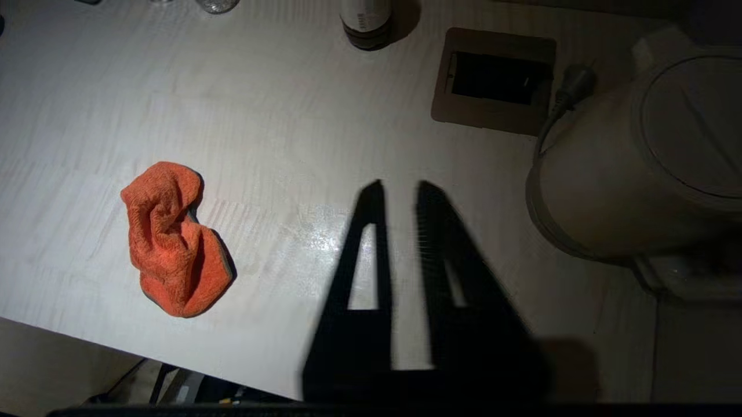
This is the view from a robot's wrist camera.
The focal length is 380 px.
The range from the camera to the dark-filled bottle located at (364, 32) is 18.0 inches.
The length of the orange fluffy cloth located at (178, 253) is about 6.9 inches.
